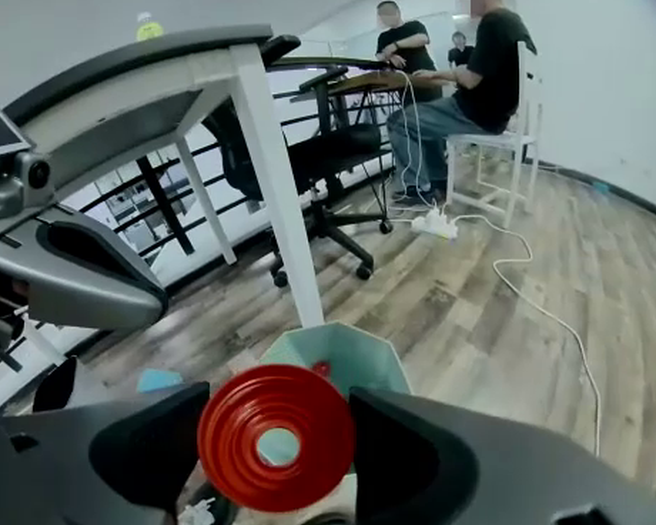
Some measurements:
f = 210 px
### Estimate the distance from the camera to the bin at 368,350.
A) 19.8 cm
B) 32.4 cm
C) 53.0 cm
B) 32.4 cm

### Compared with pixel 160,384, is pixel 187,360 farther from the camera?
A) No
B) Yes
B) Yes

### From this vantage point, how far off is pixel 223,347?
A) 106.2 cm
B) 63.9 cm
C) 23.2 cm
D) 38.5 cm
B) 63.9 cm

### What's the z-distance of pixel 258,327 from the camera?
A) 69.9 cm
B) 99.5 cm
A) 69.9 cm

